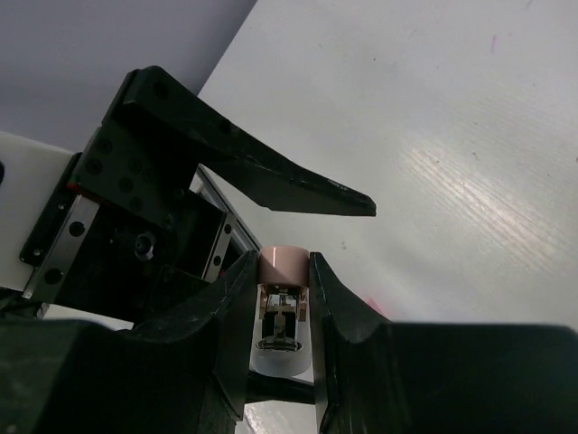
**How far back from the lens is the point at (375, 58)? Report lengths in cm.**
41.5

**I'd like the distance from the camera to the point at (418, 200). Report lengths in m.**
0.357

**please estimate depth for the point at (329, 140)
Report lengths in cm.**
43.3

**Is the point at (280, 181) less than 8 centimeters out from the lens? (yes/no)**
no

